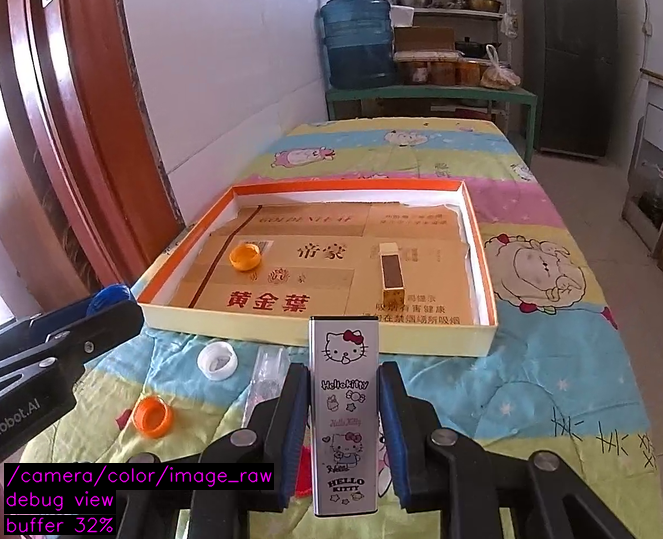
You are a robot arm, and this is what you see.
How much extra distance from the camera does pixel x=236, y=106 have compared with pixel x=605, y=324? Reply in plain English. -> The distance from the camera to pixel x=236, y=106 exceeds that to pixel x=605, y=324 by 35.8 centimeters.
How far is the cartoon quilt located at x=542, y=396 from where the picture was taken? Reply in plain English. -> The cartoon quilt located at x=542, y=396 sits 18.8 centimeters from the camera.
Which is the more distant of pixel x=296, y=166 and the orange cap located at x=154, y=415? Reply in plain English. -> When pixel x=296, y=166 and the orange cap located at x=154, y=415 are compared by camera distance, the farther is pixel x=296, y=166.
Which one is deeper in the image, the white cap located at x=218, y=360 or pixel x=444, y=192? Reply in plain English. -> Between pixel x=444, y=192 and the white cap located at x=218, y=360, the greater distance from the camera belongs to pixel x=444, y=192.
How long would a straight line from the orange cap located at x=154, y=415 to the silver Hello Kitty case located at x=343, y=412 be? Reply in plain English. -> The straight-line distance between the orange cap located at x=154, y=415 and the silver Hello Kitty case located at x=343, y=412 is 18.3 centimeters.
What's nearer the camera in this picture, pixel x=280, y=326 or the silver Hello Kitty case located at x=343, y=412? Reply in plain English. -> Measured from the camera, the closer of pixel x=280, y=326 and the silver Hello Kitty case located at x=343, y=412 is the silver Hello Kitty case located at x=343, y=412.
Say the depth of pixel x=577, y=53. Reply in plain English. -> Pixel x=577, y=53 lies at roughly 137.8 centimeters from the camera.
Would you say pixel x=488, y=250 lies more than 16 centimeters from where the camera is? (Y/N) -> Y
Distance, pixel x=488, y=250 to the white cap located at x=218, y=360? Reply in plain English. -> Straight-line distance, pixel x=488, y=250 to the white cap located at x=218, y=360: 27.3 centimeters.
